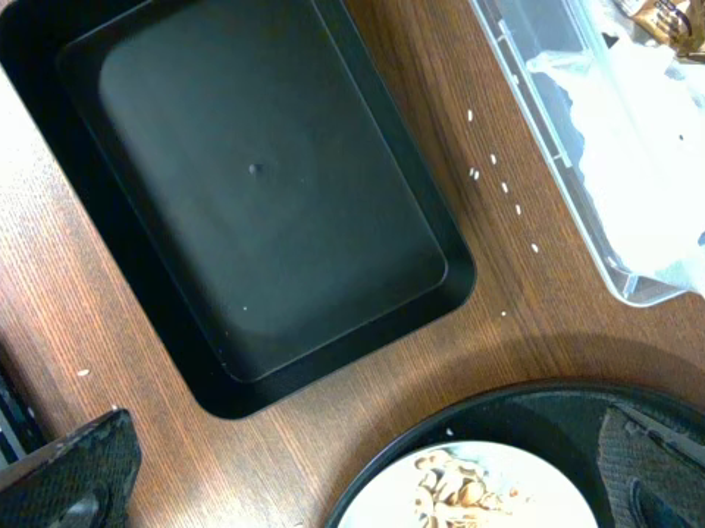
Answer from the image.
Measured left/right from the fingertips, the black rectangular tray near (254, 206) sits 7.7 centimeters left.
In the gripper's forward direction, the gap from the tips to the black rectangular tray near (254, 206) measures 22.9 centimeters.
